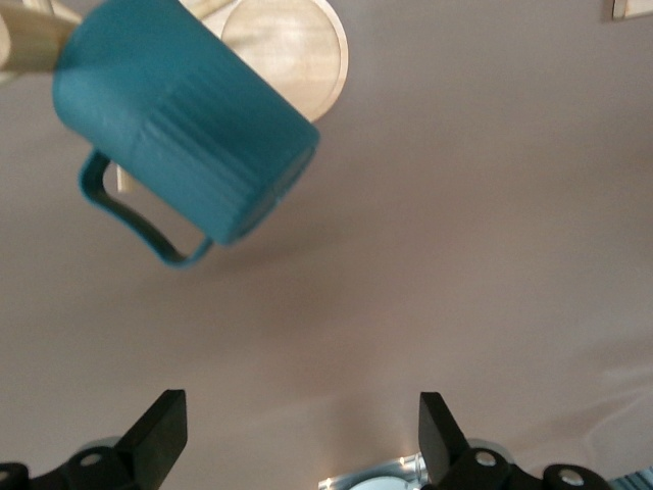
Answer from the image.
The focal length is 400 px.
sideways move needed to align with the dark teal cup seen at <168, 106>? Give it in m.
Left: 0.055 meters
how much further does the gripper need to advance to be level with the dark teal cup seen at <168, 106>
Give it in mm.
5 millimeters
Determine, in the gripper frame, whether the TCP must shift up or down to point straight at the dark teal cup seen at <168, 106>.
Up
